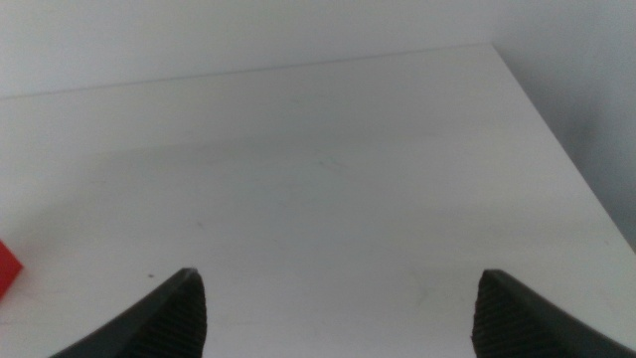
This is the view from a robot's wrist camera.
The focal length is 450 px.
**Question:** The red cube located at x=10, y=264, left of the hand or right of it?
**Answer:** Hmm, left.

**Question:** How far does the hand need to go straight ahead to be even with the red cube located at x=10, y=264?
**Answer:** 0.223 meters in the pointing direction.

